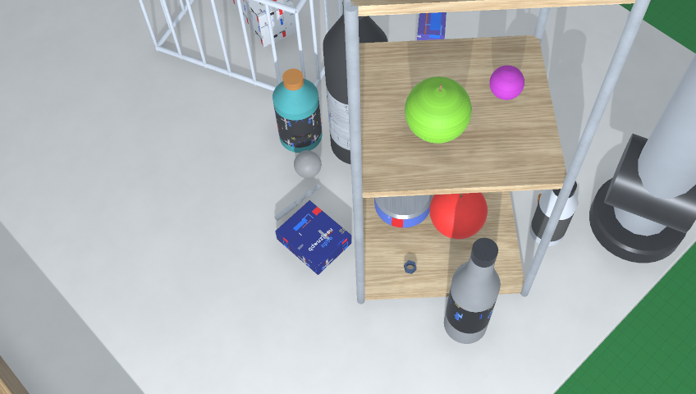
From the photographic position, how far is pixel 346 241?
3.841 feet

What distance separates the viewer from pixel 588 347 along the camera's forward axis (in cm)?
110.2

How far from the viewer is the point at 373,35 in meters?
1.05

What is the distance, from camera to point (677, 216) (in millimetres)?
1056

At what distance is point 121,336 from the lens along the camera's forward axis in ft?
3.70

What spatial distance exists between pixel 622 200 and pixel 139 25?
86.5 cm

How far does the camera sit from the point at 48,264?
3.896 feet

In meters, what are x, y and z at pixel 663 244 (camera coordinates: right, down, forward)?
(0.446, 0.067, 1.138)

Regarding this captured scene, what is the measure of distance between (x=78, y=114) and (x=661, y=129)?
2.941 ft

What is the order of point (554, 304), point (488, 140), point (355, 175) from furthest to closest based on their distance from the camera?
point (554, 304) → point (488, 140) → point (355, 175)

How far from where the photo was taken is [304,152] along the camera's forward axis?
4.024 feet

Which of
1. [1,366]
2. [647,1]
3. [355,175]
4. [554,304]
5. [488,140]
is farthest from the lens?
[554,304]

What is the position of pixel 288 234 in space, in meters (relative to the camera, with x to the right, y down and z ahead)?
(-0.086, 0.054, 1.170)

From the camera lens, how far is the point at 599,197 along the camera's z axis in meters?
1.18

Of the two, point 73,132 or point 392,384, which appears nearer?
point 392,384

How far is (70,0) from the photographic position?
57.23 inches

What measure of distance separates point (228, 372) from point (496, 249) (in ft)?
1.37

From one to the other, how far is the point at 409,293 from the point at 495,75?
0.36 metres

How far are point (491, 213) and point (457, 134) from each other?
34.1cm

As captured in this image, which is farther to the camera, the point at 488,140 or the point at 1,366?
the point at 1,366

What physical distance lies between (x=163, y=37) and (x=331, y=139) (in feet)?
1.24

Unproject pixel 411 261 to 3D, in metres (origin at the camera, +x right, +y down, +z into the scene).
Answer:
(0.091, 0.092, 1.152)
